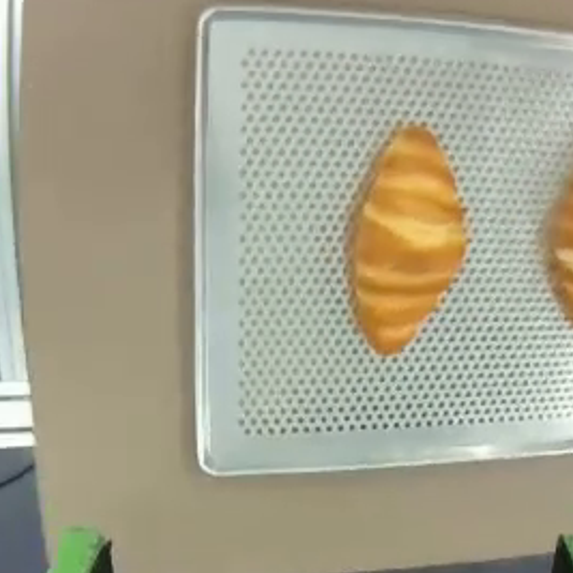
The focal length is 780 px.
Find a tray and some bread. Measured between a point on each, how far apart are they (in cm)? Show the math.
Tray: at (305, 91), depth ≈ 47.4 cm
Bread: at (410, 219), depth ≈ 46.2 cm
Difference across the image ≈ 10.5 cm
Depth difference = 47.4 - 46.2 = 1.2 cm
Distance = √(difference across the image² + depth difference²) = √(10.5² + 1.2²) = 10.6 cm
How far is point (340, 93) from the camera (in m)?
0.478
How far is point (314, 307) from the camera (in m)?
0.513
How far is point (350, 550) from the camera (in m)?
0.572
